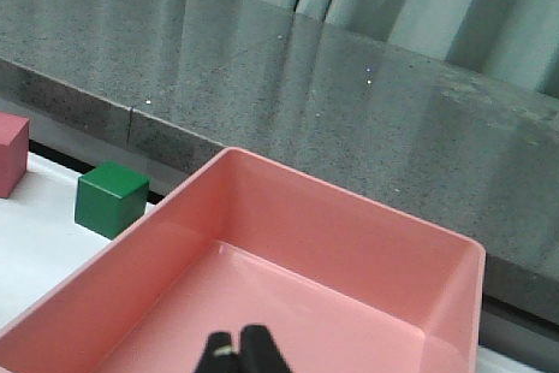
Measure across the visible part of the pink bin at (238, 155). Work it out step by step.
Real size: about 29.6 cm
Edge pixels: (4, 328), (478, 332)
Size in pixels = sqrt((478 - 4)^2 + (332 - 328)^2) = 474 px
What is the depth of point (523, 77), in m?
1.048
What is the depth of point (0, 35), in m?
0.657
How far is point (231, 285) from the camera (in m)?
0.529
